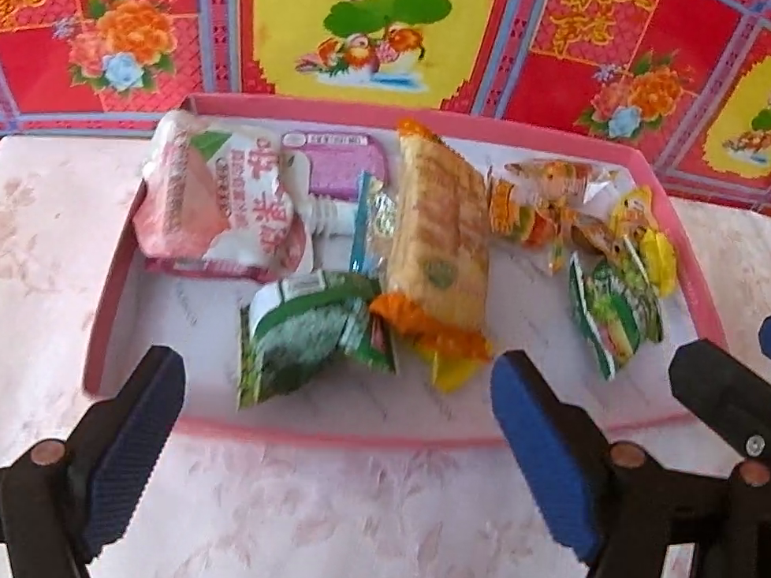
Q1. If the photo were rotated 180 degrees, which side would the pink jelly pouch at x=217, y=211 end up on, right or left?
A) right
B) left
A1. A

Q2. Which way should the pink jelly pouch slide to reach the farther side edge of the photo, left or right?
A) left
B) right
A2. B

